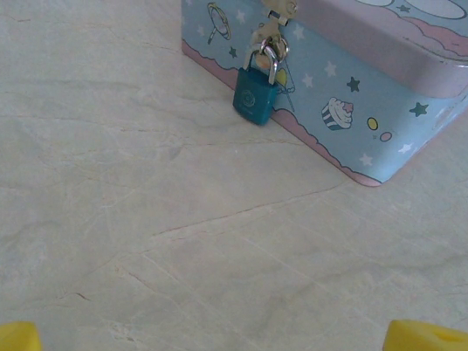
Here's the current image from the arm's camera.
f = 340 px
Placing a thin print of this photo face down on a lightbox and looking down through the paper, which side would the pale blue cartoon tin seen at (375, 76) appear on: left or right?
Left
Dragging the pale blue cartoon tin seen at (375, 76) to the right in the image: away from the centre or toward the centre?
Away from the centre
